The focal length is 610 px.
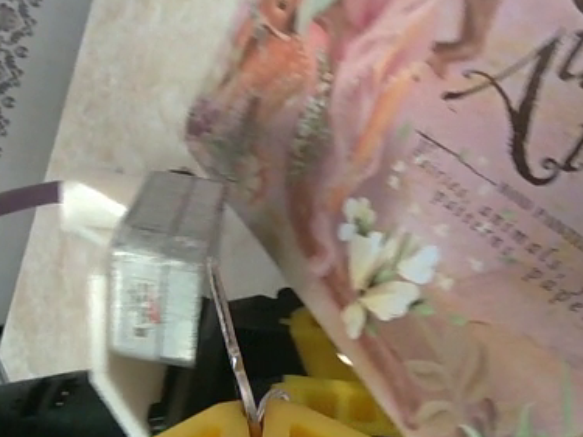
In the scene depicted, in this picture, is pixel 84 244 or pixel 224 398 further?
pixel 84 244

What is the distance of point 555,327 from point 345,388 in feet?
0.222

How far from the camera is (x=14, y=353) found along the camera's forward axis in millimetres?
634

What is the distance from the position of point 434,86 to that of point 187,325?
85 millimetres

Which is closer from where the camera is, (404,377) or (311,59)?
(404,377)

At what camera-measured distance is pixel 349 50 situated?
0.180 metres

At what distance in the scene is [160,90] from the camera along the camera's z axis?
469 millimetres

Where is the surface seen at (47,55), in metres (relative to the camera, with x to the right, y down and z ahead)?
(-0.287, -0.192, 0.694)

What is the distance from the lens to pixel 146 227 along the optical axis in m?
0.150

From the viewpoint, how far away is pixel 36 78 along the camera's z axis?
0.694 meters

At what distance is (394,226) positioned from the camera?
0.517ft

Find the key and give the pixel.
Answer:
[229, 341]

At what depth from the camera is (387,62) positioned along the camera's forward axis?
167 mm

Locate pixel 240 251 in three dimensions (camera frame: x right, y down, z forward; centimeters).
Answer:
(-3.0, 1.9, 35.1)

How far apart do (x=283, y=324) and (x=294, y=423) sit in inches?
4.86

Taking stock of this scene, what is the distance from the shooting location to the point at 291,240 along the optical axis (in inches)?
7.33

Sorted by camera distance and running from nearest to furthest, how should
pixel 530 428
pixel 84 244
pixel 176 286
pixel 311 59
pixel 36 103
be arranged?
pixel 530 428 < pixel 176 286 < pixel 311 59 < pixel 84 244 < pixel 36 103

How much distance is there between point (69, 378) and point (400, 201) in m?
0.141
